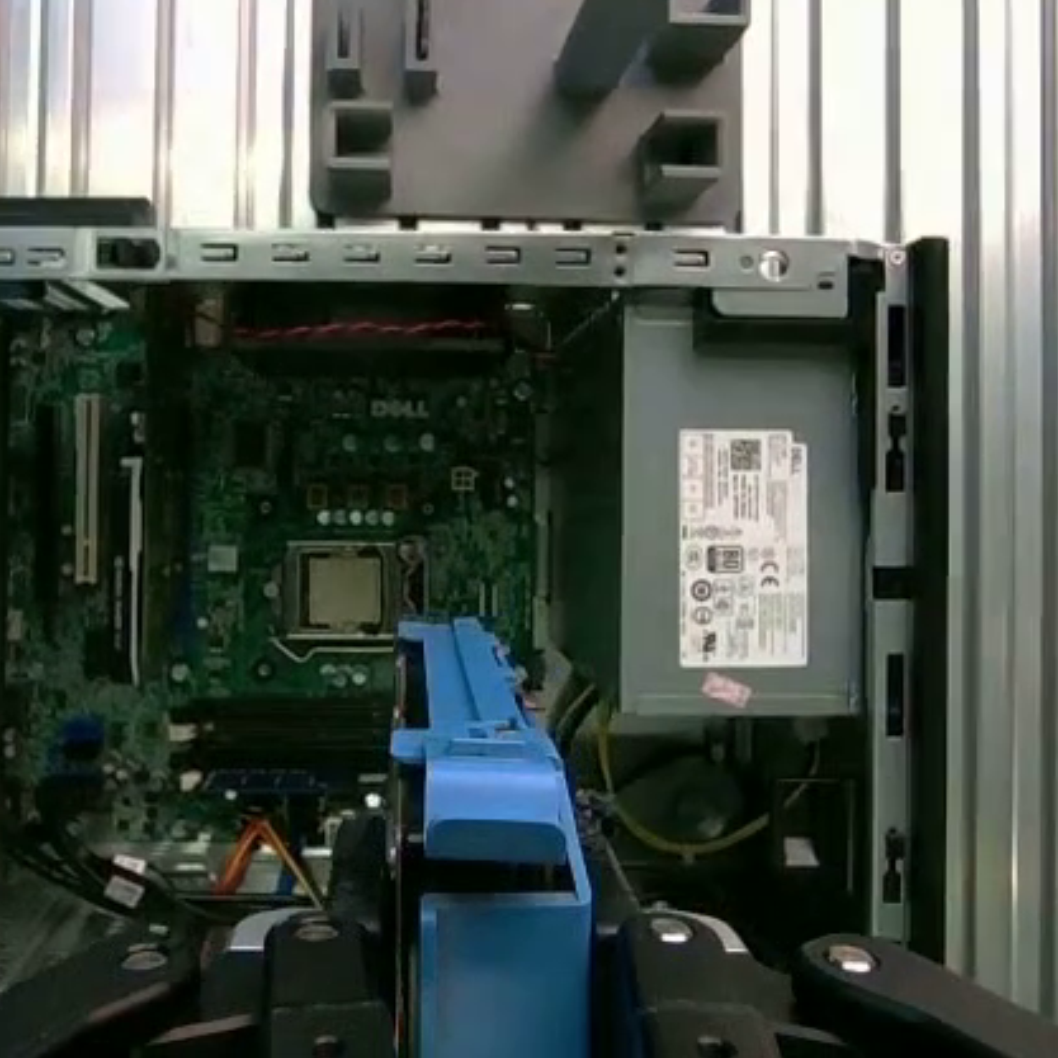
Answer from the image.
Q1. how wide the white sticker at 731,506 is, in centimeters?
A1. 4.3 centimeters wide.

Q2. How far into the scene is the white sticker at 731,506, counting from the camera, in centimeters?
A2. 32.8 centimeters or so.

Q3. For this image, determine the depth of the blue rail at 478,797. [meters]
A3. The depth is 0.133 meters.

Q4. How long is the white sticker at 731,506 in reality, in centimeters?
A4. Around 7.7 centimeters long.

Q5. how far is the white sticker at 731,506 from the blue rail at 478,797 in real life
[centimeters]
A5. Just about 22.0 centimeters.

